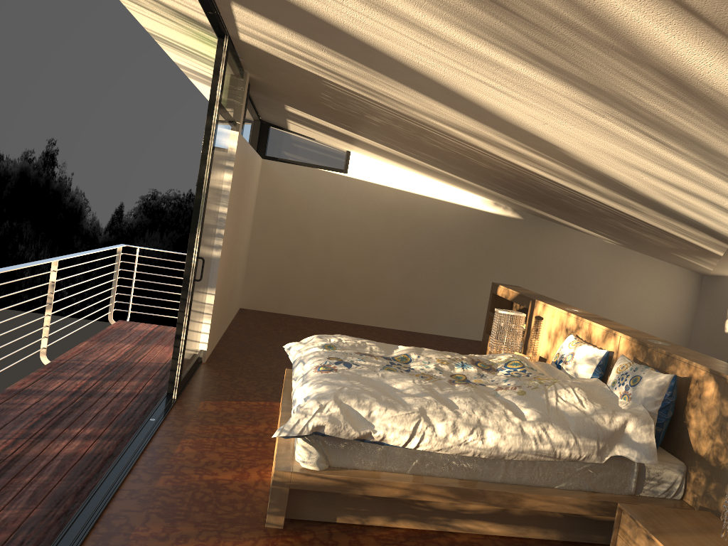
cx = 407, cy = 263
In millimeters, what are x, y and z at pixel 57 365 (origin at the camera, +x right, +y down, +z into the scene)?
(-2572, 744, 4606)

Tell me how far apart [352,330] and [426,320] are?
1180 mm

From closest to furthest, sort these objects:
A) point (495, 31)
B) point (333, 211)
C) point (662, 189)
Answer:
point (495, 31) < point (662, 189) < point (333, 211)

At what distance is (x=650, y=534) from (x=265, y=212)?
21.5ft

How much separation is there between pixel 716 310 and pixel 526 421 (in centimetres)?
693

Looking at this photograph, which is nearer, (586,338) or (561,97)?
(561,97)

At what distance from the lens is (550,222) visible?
29.1 ft

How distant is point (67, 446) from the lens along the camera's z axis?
10.8 feet

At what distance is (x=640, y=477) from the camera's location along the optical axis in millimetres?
3214

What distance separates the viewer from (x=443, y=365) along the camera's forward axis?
399cm

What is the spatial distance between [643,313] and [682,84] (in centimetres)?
731

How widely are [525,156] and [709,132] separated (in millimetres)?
2021

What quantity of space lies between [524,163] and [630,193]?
871mm

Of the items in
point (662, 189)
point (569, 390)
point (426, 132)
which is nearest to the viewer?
point (569, 390)

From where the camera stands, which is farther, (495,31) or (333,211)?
(333,211)

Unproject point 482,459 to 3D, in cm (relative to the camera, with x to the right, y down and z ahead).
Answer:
(36, 95, 306)

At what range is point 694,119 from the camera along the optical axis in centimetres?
282

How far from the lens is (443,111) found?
430 centimetres

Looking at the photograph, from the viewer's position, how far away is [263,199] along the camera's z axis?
821 centimetres

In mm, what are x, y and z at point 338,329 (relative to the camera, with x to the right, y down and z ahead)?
(-883, 831, 7924)

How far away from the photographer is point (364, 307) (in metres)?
8.55

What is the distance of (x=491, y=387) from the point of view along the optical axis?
11.9 ft

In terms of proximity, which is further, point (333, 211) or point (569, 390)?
point (333, 211)
